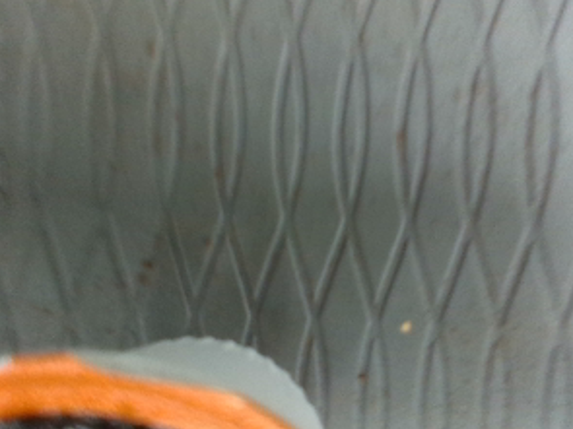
### From this vantage point, how far off is the point at (533, 33)?
[a] 0.16 metres
[b] 0.05 metres
[c] 0.03 metres
[d] 0.09 metres
d

### From this vantage point, how far off is the point at (401, 270)?
[a] 0.10 metres
[b] 0.19 metres
a

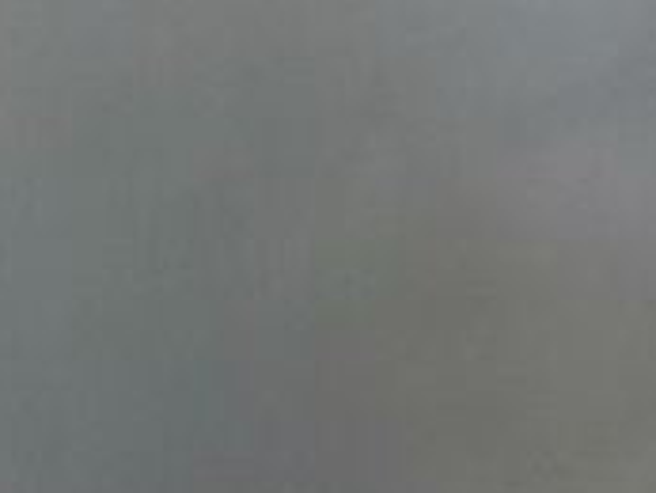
### From this vantage point, how far off is the point at (282, 434)?
[a] 1.26 metres
[b] 0.74 metres
[c] 0.43 metres
c

### From this vantage point, how far off is the point at (293, 491)?
[a] 1.05 metres
[b] 0.43 metres
[c] 0.68 metres
b

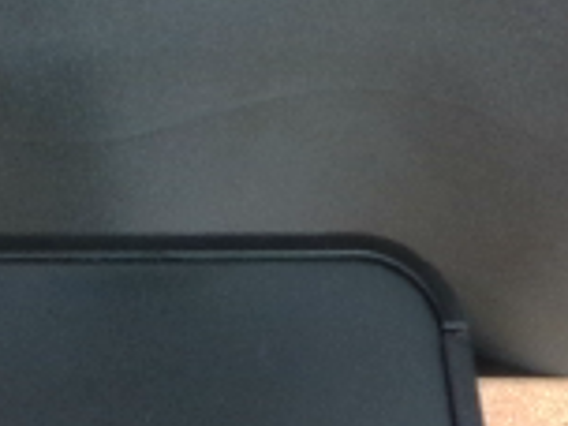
### From this vantage point, how far off is the point at (211, 177)?
[a] 0.83 metres
[b] 0.38 metres
[c] 0.18 metres
[d] 0.08 metres
b

### From this vantage point, how far off is the point at (99, 28)?
[a] 0.51 metres
[b] 1.45 metres
[c] 0.30 metres
[d] 0.86 metres
c

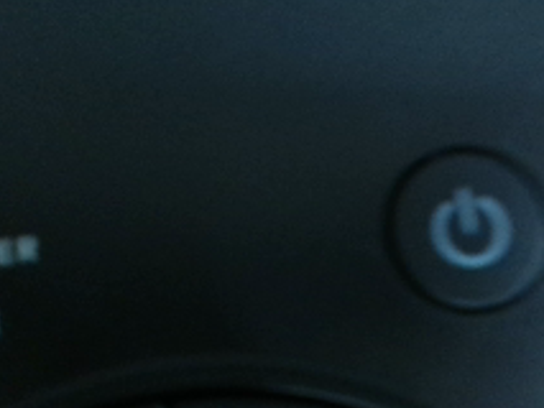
### From this vantage point, how far off is the point at (83, 340)?
[a] 0.11 metres
[b] 0.06 metres
b

### From this vantage point, how far off is the point at (246, 215)?
[a] 0.06 metres
[b] 0.04 metres
[c] 0.02 metres
a

